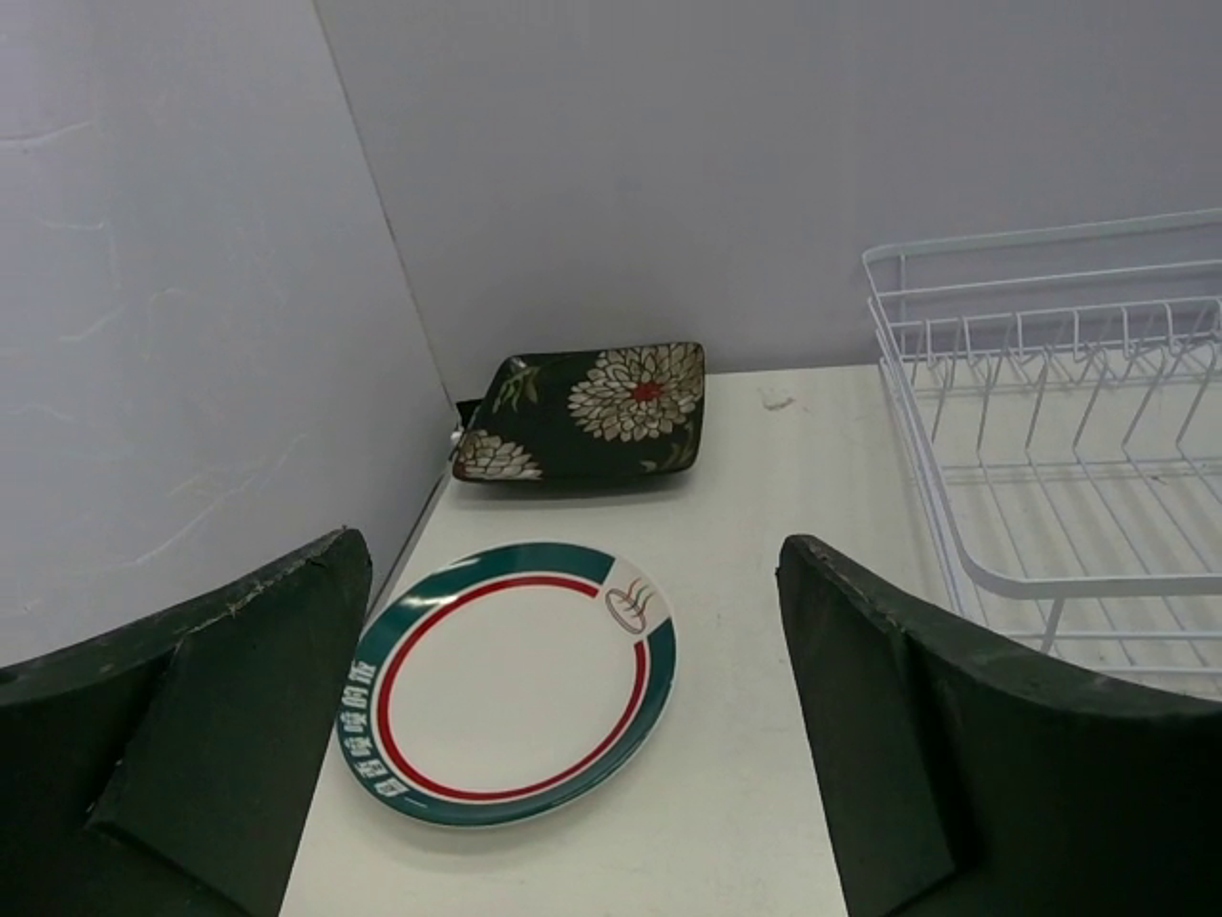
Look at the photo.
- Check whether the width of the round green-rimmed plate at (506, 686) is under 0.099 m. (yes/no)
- No.
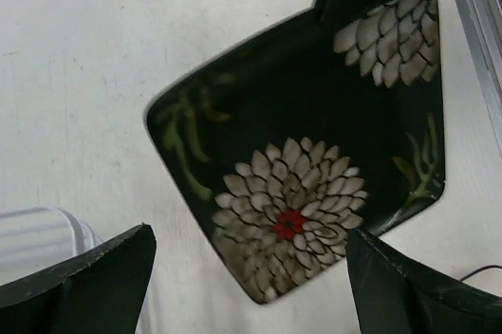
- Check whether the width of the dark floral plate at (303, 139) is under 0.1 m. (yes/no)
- No.
